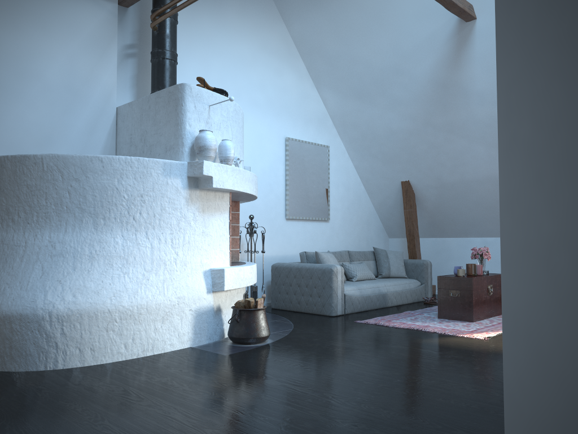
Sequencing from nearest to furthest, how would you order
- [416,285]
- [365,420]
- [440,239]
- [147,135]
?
1. [365,420]
2. [147,135]
3. [416,285]
4. [440,239]

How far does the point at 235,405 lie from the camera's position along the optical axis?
8.98 feet

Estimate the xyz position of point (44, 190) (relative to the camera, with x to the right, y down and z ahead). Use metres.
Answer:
(-1.93, -0.21, 3.96)

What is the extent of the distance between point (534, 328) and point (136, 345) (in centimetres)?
354

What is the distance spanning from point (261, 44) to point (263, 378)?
513 cm

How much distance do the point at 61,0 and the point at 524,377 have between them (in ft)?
17.6

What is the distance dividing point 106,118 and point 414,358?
12.4 feet

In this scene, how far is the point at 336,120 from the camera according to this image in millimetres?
8035

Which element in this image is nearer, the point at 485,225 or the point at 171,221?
the point at 171,221

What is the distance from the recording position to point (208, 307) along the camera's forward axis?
446 cm

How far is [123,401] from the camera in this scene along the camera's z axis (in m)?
2.81

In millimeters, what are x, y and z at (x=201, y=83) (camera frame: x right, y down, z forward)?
(-820, -1251, 4709)

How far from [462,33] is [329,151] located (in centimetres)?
267

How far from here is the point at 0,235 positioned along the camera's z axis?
13.0 ft

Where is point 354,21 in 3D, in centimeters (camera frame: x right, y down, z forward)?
(89, -263, 674)

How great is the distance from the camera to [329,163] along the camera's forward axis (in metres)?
7.95

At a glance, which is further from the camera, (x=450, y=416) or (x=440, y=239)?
(x=440, y=239)

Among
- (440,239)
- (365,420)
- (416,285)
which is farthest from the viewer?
(440,239)

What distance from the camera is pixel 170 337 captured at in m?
4.10

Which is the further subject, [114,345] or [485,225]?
[485,225]

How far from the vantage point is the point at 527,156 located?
0.81m

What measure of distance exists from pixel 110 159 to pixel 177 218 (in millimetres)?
731

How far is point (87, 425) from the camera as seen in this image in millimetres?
2444
